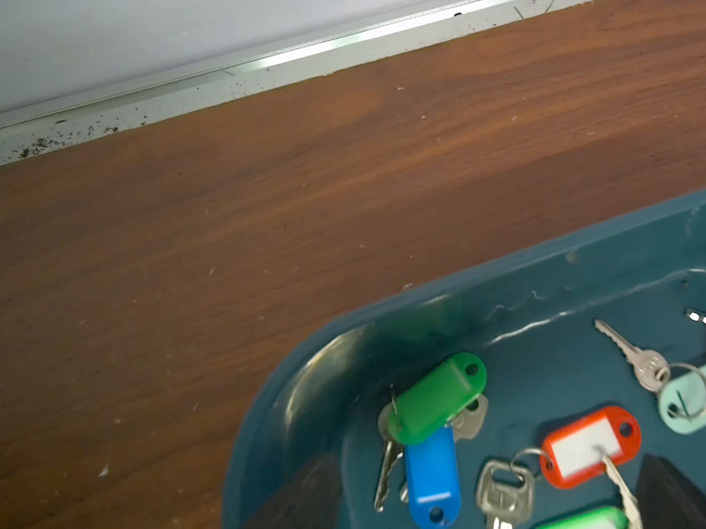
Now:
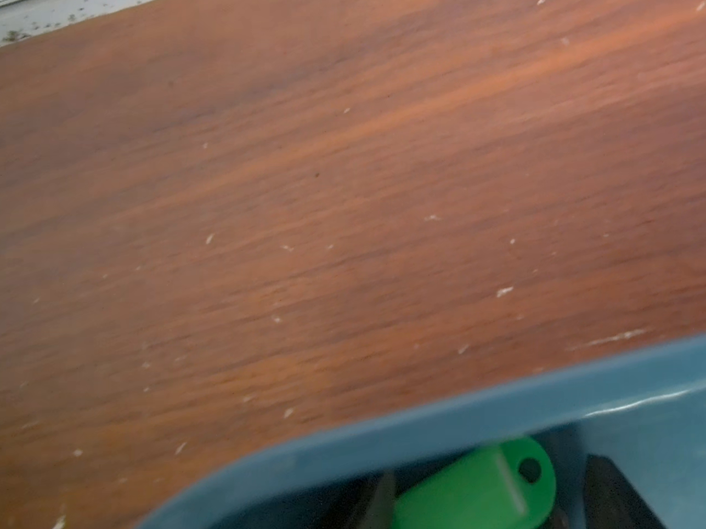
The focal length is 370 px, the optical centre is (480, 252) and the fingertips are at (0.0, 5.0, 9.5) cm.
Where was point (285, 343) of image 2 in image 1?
[267, 331]
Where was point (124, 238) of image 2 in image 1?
[149, 275]
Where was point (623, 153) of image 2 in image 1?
[474, 202]
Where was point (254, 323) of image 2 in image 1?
[245, 321]
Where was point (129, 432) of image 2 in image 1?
[156, 401]
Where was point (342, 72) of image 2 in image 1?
[300, 161]
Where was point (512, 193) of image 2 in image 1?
[410, 228]
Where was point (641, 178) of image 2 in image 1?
[484, 215]
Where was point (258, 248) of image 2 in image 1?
[246, 274]
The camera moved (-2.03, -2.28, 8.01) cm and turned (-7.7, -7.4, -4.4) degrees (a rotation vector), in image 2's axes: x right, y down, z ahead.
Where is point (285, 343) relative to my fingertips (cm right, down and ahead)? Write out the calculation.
Same point in image 1: (267, 331)
Lens distortion: small
With the camera's turn undone = (267, 331) rotated by (7.7, 7.4, 4.4) degrees = (326, 263)
Shift in y = 263 - 343 = -80 px
Pixels from centre = 263 - 252 = 11 px
Depth = (focal length · move down - pixels from centre · move ahead) / shift = (370 · (-2.28) - 11 · 8.01) / (-80) = (-843.6 - 88.11) / (-80) = -931.71 / (-80) = 11.6 cm
Right of the camera ≈ -6.1 cm
Down from the camera ≈ 2.7 cm
From the fingertips = (right, down, depth) - fingertips = (-6.1, 2.7, 11.6) - (0.0, 5.0, 9.5) = (-6.1, -2.3, 2.1) cm
Between the fingers? no
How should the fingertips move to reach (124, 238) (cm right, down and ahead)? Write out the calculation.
Same point in image 1: (149, 275)
Lens distortion: small
With the camera's turn undone = (149, 275) rotated by (7.7, 7.4, 4.4) degrees = (226, 204)
Shift in x = 226 - 124 = 102 px
Pixels from centre = 226 - 480 = -254 px
Depth = (focal length · move right - pixels from centre · move ahead) / shift = (370 · (-2.03) - (-254) · 8.01) / 102 = (-751.1 - (-2034.54)) / 102 = 1283.44 / 102 = 12.6 cm
Right of the camera = (x - centre x) · depth / focal length = (124 - 480) · 12.6 / 370 = -12.1 cm
Down from the camera = (y - centre y) · depth / focal length = (238 - 252) · 12.6 / 370 = -0.5 cm
From the fingertips = (right, down, depth) - fingertips = (-12.1, -0.5, 12.6) - (0.0, 5.0, 9.5) = (-12.1, -5.5, 3.1) cm
Between the fingers? no
